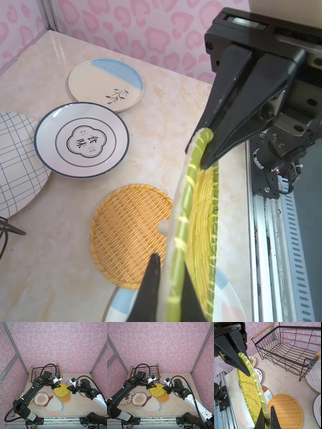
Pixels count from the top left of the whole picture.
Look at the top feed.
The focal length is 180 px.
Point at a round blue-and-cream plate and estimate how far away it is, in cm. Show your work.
Pixel: (105, 83)
Opposite edges: (70, 72), (142, 94)
Apparent span = √((142 - 70)² + (94 - 72)²) = 75 px
Real span ≈ 21.4 cm
Distance = focal length × real span / apparent span = 180 × 21.4 / 75 = 51.4 cm
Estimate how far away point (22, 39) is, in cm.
55.5
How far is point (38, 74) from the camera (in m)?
0.506
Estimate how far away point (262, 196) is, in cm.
45.9
